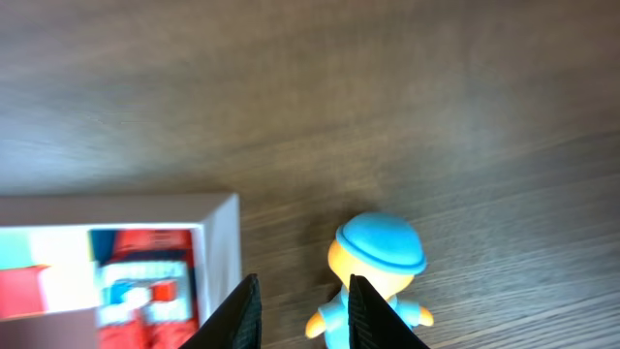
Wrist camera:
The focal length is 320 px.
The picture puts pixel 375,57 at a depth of 21.1 cm.
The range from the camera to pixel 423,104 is 21.5 cm.
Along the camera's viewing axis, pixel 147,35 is 20.1 cm out.
